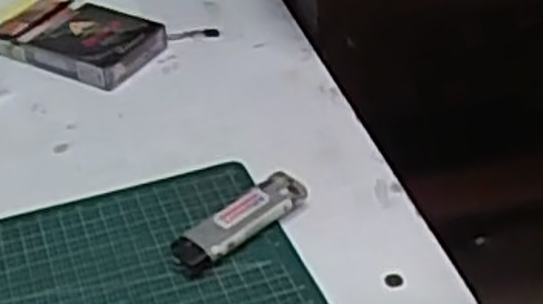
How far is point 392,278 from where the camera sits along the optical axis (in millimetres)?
416

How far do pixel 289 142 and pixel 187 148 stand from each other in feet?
0.183

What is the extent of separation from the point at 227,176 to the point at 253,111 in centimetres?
6.8

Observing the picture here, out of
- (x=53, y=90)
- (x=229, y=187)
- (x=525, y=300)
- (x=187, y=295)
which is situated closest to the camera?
(x=187, y=295)

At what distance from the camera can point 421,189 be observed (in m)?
1.049

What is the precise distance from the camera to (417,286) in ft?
1.351

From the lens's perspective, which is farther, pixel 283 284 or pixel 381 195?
pixel 381 195

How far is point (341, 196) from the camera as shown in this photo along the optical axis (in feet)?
1.521

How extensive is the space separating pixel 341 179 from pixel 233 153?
6.0cm

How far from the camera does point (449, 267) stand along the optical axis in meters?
0.417

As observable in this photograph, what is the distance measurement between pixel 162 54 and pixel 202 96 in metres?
0.053

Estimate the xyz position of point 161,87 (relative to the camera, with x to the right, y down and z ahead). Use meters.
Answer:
(-0.068, -0.040, 0.555)

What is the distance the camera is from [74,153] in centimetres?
50.1

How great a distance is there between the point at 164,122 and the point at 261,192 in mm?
99

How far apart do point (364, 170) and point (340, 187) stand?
0.018 metres

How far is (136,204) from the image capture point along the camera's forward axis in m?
0.458

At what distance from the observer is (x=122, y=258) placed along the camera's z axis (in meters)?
0.428

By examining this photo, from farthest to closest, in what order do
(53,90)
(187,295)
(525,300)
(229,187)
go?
(525,300)
(53,90)
(229,187)
(187,295)

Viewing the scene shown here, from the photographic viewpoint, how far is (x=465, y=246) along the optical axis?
1403mm

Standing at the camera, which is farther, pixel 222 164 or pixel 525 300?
pixel 525 300

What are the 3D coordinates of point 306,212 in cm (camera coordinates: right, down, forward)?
(1.7, 2.9, 45.0)

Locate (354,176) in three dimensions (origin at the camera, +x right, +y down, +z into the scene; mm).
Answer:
(43, 13, 474)

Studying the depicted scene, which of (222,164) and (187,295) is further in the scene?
(222,164)
